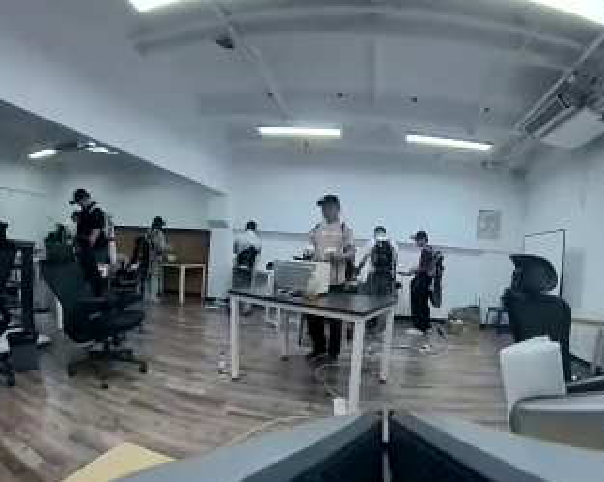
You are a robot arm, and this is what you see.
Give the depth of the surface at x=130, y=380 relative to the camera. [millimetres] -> Somewhere near 2143 mm.
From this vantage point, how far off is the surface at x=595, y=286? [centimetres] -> 227.7 cm or so.
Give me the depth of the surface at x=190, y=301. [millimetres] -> It's roughly 5660 mm from the lens.
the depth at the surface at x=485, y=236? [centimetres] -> Around 461.0 cm.
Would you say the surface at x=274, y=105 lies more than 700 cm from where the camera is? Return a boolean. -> False
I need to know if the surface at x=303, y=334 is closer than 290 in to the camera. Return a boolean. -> True
